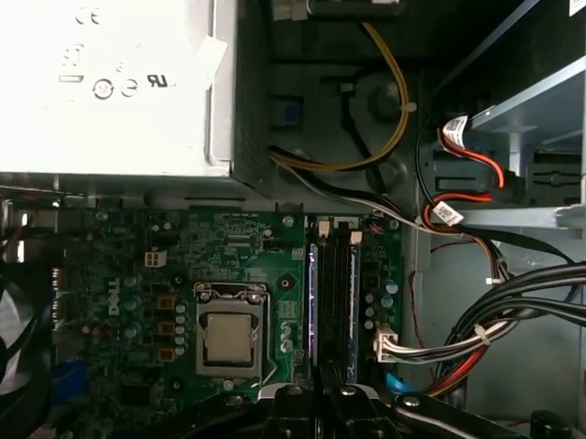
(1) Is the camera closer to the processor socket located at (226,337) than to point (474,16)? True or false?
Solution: False
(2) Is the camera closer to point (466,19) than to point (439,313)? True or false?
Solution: True
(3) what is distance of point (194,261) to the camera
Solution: Approximately 254 mm
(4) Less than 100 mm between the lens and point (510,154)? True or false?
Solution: False
